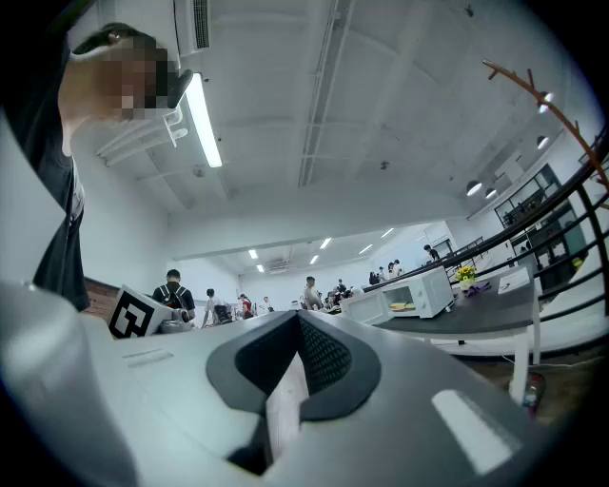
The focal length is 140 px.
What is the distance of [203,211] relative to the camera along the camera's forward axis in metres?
2.616

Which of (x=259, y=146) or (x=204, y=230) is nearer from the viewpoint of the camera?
(x=259, y=146)

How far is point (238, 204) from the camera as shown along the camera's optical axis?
9.037ft

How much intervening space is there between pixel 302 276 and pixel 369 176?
13.802 feet

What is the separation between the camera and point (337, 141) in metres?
2.353

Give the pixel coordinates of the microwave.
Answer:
(408, 297)

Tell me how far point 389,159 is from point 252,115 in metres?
2.983

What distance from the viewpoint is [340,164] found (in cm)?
285.3

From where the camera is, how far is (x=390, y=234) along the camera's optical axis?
16.320ft

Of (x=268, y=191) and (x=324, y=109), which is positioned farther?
(x=268, y=191)

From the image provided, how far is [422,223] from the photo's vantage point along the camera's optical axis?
131.04 inches

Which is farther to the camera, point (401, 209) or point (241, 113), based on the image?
point (401, 209)

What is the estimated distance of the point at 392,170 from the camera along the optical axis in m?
3.092

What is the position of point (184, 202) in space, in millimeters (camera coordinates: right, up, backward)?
(-2362, 782, -2391)

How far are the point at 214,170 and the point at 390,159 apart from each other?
12.041ft

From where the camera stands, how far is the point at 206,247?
2371 millimetres

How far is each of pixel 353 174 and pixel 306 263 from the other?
3.544 m

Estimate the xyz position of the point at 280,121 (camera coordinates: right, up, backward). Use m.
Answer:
(-0.309, 1.786, -1.775)
